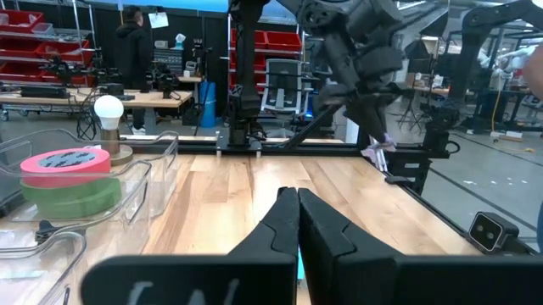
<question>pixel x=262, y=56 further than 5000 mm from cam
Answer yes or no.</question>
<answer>No.</answer>
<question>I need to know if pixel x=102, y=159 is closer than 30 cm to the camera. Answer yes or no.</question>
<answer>No.</answer>
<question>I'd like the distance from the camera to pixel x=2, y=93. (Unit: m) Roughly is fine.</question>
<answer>The camera is separated from pixel x=2, y=93 by 1.82 m.</answer>
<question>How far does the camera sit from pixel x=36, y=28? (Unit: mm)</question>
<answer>The camera sees pixel x=36, y=28 at a depth of 3496 mm.</answer>
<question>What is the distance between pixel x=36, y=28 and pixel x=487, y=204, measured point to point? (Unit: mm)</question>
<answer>The real-world distance between pixel x=36, y=28 and pixel x=487, y=204 is approximately 5407 mm.</answer>
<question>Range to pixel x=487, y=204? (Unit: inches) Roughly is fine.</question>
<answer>The distance between the lens and pixel x=487, y=204 is 91 in.</answer>
